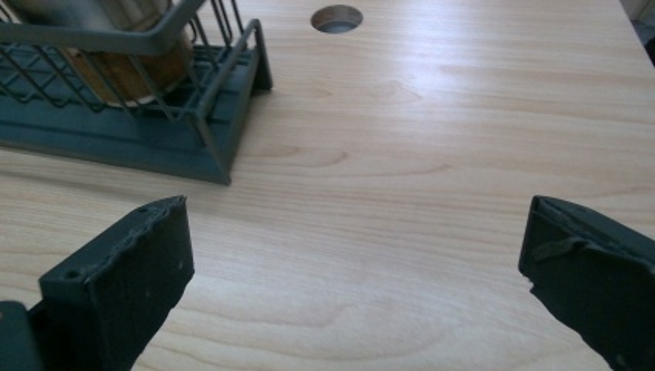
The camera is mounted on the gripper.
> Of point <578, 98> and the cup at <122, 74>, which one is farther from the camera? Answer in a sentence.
Point <578, 98> is deeper.
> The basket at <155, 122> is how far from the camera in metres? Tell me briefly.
0.223 m, roughly.
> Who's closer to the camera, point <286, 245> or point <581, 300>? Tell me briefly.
Should be point <581, 300>.
